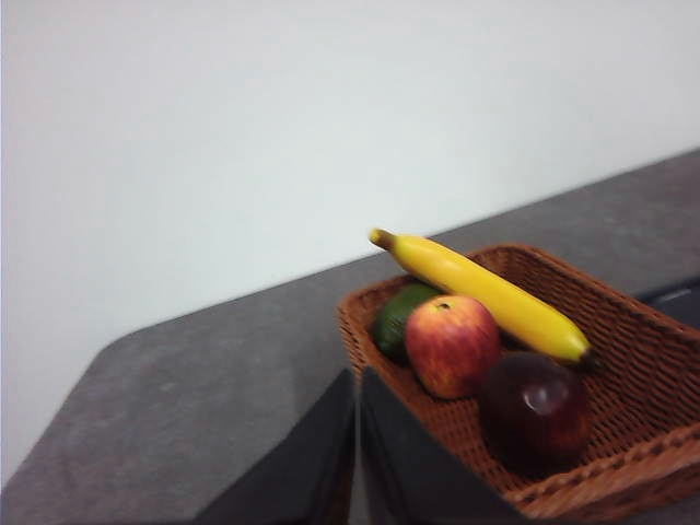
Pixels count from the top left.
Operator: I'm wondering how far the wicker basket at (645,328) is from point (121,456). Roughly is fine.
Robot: ~17 in.
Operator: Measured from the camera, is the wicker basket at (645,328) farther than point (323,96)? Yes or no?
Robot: No.
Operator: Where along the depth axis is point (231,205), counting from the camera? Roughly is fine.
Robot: ~27 in.
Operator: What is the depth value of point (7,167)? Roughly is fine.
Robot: ~25 in.
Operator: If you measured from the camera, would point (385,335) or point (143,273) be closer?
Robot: Point (385,335).
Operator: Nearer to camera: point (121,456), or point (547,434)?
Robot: Point (547,434).
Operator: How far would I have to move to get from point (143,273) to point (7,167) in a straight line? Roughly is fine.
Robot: ~8 in.
